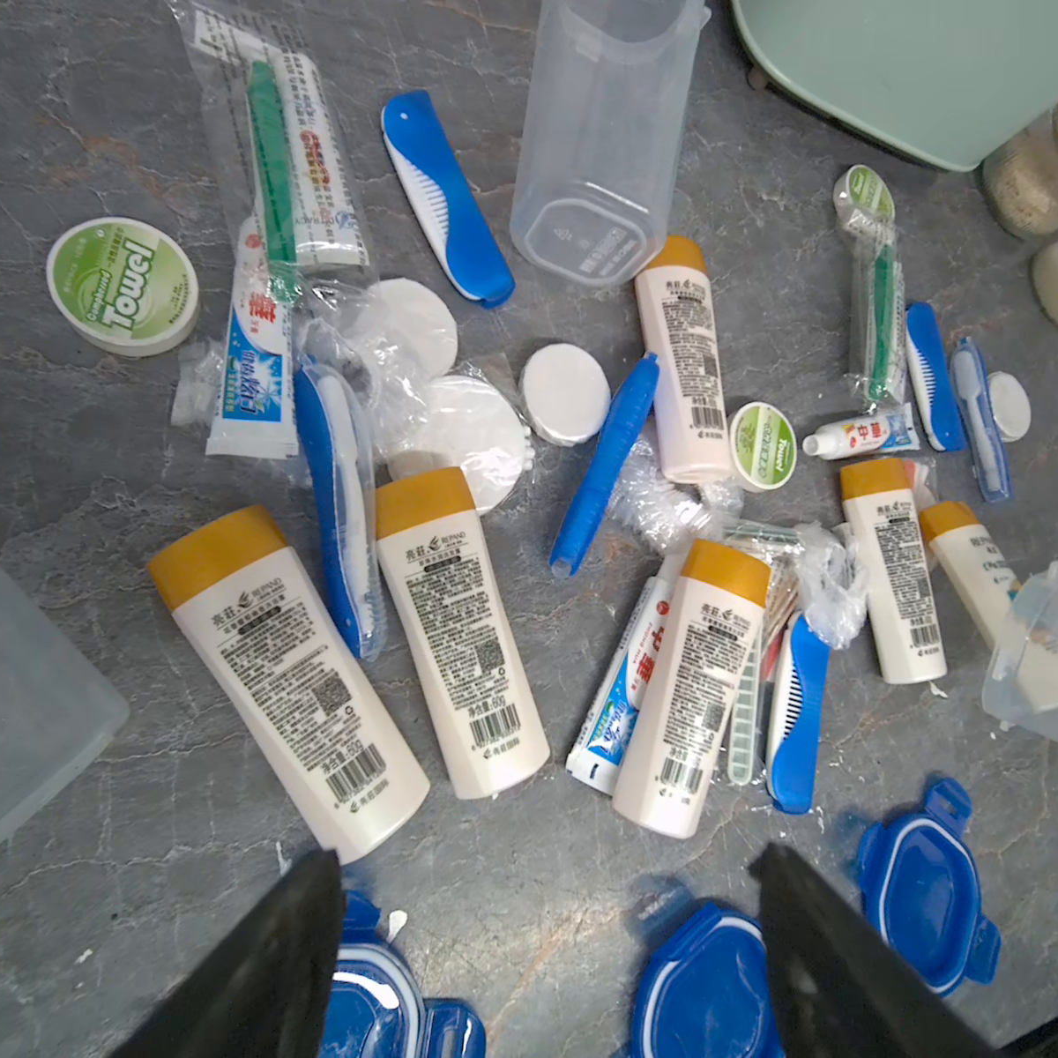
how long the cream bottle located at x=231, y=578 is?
roughly 118 millimetres
